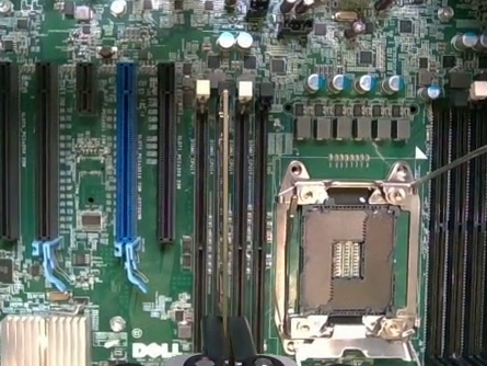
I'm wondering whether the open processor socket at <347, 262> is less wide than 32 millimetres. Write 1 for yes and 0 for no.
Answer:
0
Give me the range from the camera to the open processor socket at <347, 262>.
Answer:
approx. 22.9 centimetres
